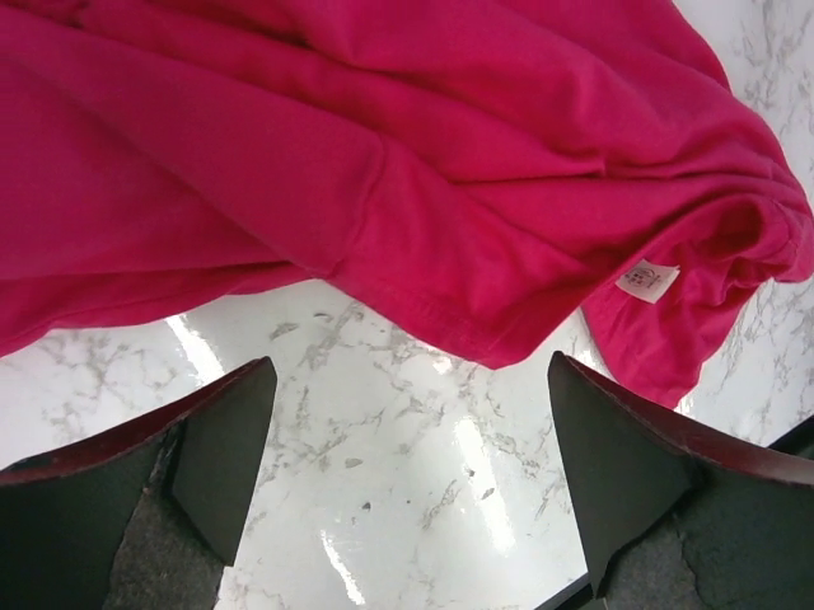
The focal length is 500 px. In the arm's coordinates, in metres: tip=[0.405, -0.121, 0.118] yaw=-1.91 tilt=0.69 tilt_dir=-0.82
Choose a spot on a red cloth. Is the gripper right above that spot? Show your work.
Red cloth: at (467, 162)
Spot straight below the gripper: (331, 288)
Gap right in the picture ~ 0.065 m
Gap up in the picture ~ 0.059 m
Picture right, in the arm's axes = (cos(yaw), sin(yaw)) = (cos(-1.91), sin(-1.91)) = (-0.333, -0.943)
Picture up, in the arm's axes = (-sin(yaw), cos(yaw)) = (0.943, -0.333)
Move = gap right * picture right + gap up * picture up = 0.065 * (-0.333, -0.943) + 0.059 * (0.943, -0.333) = (0.034, -0.081) m
Target = tip + move = (0.405, -0.121) + (0.034, -0.081) = (0.439, -0.202) m
Distance to move = sqrt(0.034**2 + (-0.081)**2) = 0.088 m
Lined up (within 0.02 m)? 0.088 >= 0.02, so no
